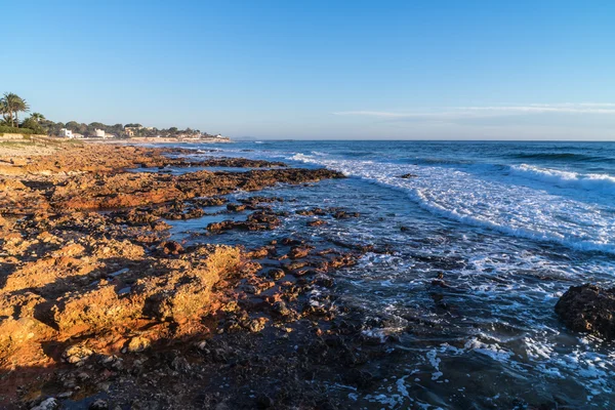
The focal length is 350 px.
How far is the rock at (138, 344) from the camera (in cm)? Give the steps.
Edge pixels: (127, 344), (151, 344)
Real span ≈ 31.4 cm
Apparent span = 151 - 127 = 24 px
Distance from the camera = focal length × real span / apparent span = 350 × 31.4 / 24 = 457.9 cm
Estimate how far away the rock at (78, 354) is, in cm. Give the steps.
Edge pixels: (62, 354), (92, 354)
Real span ≈ 37.9 cm
Apparent span = 92 - 62 = 30 px
Distance from the camera = focal length × real span / apparent span = 350 × 37.9 / 30 = 442.2 cm
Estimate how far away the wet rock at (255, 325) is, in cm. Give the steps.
Edge pixels: (247, 324), (265, 324)
Real span ≈ 28.0 cm
Apparent span = 265 - 247 = 18 px
Distance from the camera = focal length × real span / apparent span = 350 × 28.0 / 18 = 544.4 cm
